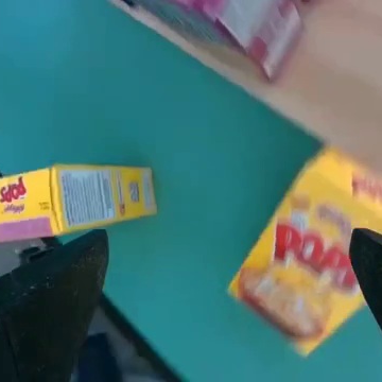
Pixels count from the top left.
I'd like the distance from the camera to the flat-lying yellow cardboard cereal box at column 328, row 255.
198 millimetres, roughly.
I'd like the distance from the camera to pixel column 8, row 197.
228 millimetres, roughly.
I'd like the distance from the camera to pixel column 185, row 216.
306 millimetres, roughly.
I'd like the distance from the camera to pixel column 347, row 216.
193 millimetres, roughly.
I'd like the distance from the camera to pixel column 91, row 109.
341 millimetres, roughly.
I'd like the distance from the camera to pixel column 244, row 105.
277 millimetres, roughly.
